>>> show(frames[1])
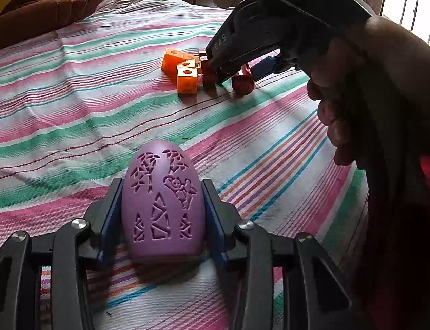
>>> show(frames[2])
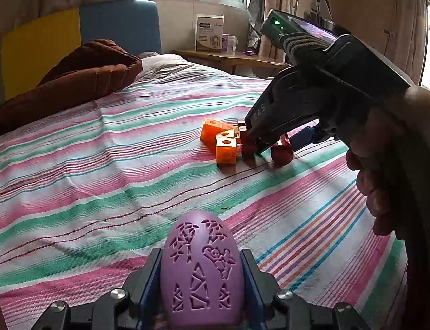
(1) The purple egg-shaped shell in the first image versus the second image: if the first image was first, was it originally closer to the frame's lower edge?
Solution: no
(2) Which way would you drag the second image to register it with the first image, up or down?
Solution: up
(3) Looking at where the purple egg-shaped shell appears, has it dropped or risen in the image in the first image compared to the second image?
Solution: risen
